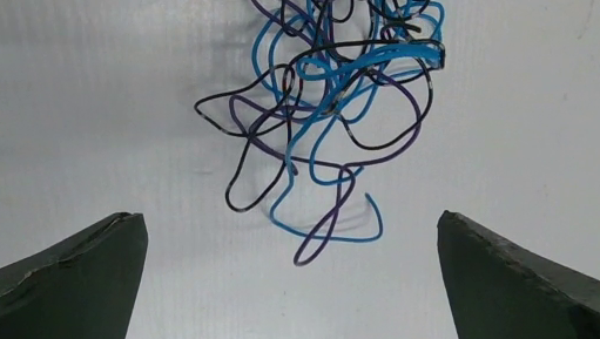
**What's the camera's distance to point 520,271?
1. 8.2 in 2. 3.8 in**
2.

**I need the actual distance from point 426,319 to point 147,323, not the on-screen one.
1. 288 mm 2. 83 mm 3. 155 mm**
3.

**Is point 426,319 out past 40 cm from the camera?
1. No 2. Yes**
1.

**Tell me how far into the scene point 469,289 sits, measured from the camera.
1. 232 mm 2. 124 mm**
2.

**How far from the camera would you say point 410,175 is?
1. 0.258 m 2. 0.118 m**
1.

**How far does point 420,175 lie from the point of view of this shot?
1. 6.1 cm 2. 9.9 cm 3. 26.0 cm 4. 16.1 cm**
3.

